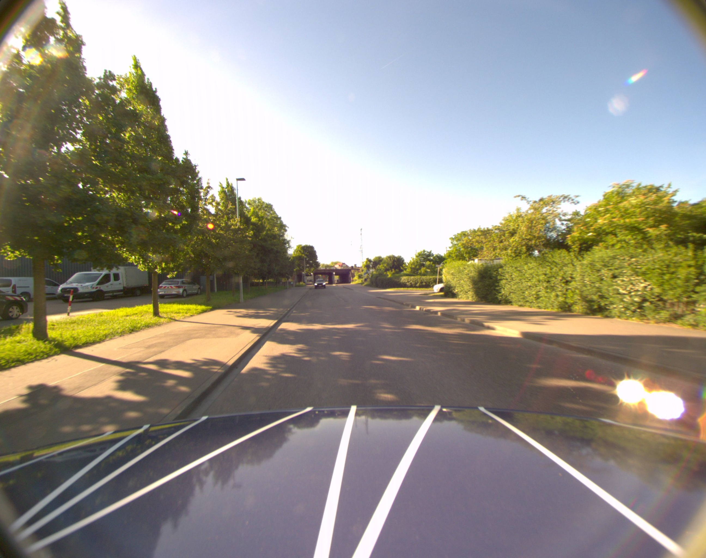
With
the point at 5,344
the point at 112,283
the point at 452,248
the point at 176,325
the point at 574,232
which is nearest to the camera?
the point at 5,344

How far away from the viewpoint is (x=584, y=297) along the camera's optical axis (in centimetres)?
816

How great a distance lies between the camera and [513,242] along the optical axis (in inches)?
400

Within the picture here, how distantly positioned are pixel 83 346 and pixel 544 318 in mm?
12790

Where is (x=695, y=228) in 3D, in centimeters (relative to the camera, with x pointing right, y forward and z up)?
(1089, 792, 171)

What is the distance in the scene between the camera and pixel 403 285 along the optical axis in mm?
34449

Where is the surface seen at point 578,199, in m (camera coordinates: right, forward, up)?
(7.84, 8.67, 2.87)

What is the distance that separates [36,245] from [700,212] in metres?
17.4

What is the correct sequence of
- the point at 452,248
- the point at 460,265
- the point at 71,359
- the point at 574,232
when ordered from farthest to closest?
the point at 452,248, the point at 460,265, the point at 574,232, the point at 71,359

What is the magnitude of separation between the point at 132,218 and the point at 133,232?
41 centimetres

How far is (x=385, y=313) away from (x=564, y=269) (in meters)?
6.74

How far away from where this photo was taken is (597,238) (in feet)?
26.3

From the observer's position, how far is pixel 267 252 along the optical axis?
76.6 ft

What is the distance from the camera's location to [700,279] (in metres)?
5.95

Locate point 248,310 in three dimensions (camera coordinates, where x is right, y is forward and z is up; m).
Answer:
(-5.85, 13.72, -1.57)

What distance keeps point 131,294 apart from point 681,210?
31.5 metres

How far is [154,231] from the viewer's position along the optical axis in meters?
6.61

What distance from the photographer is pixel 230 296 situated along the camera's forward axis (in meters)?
21.0

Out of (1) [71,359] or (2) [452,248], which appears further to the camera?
(2) [452,248]

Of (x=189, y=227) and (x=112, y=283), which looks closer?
(x=189, y=227)

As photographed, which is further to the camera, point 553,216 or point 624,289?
point 553,216

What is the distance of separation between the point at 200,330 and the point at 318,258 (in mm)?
67083

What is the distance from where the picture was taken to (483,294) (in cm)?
1283
